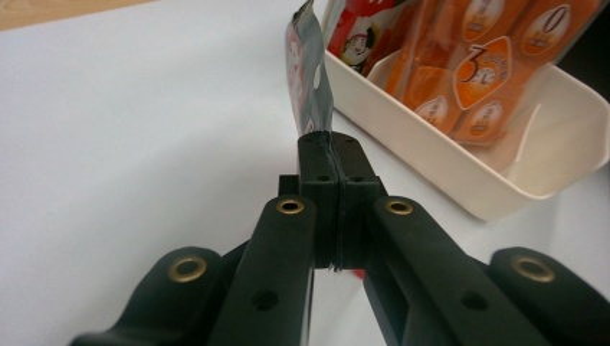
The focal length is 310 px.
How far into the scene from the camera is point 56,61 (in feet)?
0.781

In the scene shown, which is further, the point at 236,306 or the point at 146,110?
the point at 146,110

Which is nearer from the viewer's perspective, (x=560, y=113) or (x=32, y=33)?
(x=32, y=33)

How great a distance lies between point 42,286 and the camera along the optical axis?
5.99 inches

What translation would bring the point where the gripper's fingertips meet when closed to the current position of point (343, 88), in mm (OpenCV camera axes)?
(28, -68, 163)

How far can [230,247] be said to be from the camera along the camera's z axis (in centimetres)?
19.1

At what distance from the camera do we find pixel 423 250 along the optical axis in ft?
0.207

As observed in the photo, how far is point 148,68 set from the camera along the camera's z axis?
0.263 m

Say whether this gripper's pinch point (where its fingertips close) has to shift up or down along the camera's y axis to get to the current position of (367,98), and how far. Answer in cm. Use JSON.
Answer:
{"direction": "up", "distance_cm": 5.7}

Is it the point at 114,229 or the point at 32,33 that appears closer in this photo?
the point at 114,229

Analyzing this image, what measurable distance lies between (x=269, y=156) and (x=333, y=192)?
0.159 metres

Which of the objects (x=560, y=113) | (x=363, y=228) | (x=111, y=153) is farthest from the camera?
(x=560, y=113)

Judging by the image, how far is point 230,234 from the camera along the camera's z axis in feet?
0.645

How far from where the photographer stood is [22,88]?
8.44 inches

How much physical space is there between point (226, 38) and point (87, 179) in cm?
20.2

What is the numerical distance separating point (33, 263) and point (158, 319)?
158mm

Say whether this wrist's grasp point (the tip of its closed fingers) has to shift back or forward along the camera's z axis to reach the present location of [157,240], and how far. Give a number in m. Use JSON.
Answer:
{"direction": "forward", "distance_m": 0.073}

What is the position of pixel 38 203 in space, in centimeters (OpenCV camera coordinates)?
(-15.0, 1.7, 17.4)

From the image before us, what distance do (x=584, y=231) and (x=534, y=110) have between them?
129 millimetres

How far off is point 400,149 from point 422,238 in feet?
0.701

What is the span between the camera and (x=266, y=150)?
24.6 centimetres

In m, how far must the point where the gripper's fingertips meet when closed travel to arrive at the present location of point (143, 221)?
0.131

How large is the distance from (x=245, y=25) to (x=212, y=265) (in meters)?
0.343

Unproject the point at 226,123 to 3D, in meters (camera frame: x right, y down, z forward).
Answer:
(-0.063, -0.040, 0.251)

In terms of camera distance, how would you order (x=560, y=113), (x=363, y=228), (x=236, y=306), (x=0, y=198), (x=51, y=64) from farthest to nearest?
(x=560, y=113)
(x=51, y=64)
(x=0, y=198)
(x=363, y=228)
(x=236, y=306)

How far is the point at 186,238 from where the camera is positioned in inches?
7.35

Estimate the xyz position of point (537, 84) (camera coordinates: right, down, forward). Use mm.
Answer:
(221, -84, 294)
